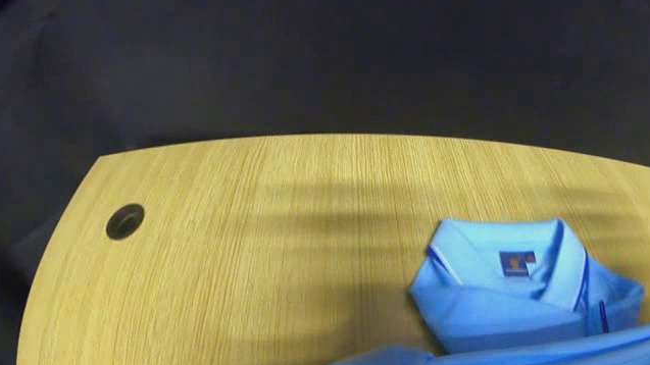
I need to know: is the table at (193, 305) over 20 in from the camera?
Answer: No
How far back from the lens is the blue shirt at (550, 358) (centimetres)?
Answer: 13.3 cm
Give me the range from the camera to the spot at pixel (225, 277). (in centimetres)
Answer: 31.9 cm
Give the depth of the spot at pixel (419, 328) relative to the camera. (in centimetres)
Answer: 25.1 cm
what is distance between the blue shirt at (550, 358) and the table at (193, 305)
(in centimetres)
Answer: 32.1 cm
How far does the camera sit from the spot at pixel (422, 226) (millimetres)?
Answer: 347 mm
